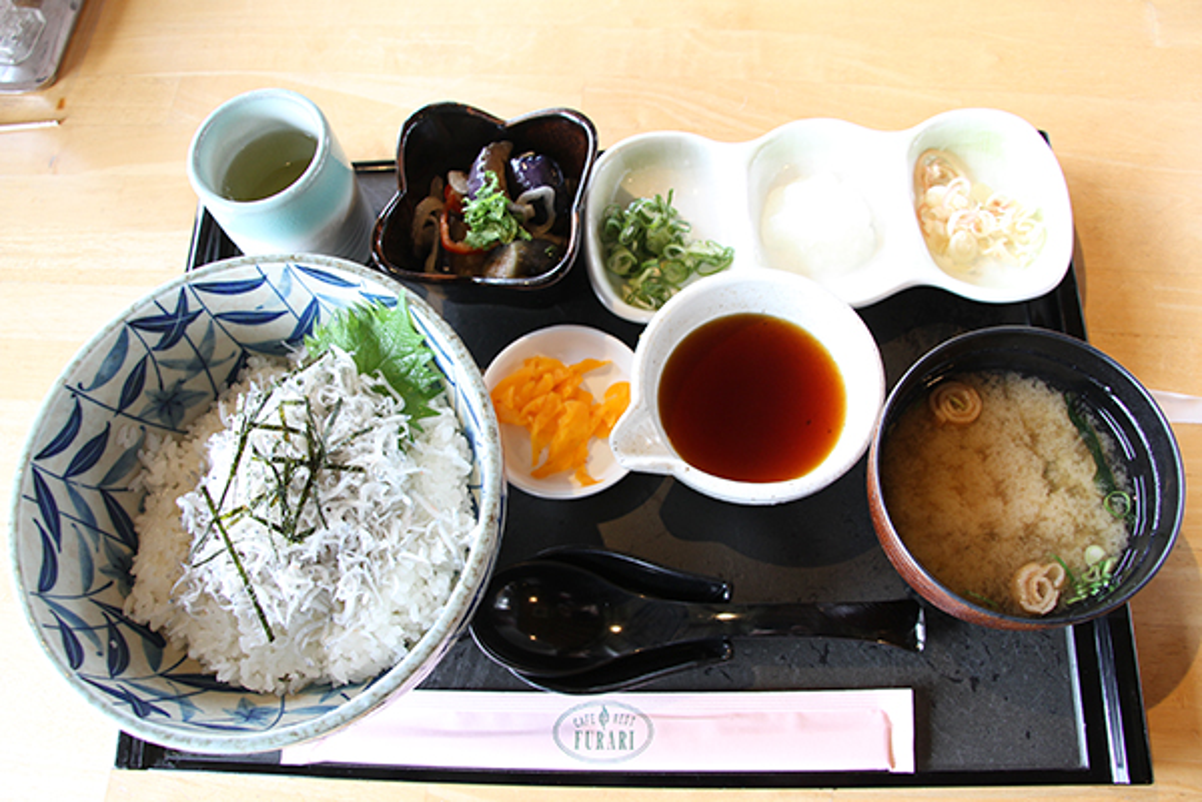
- the white rice depth from viewpoint: 10.0 in
- sensor-to-black serving tray distance: 11.6 in
- camera depth of the white divided plate near (854, 189): 13.8 in
- pixel (69, 279) distance from lens: 14.4 in
- the black spoon depth (from camera): 10.8 in
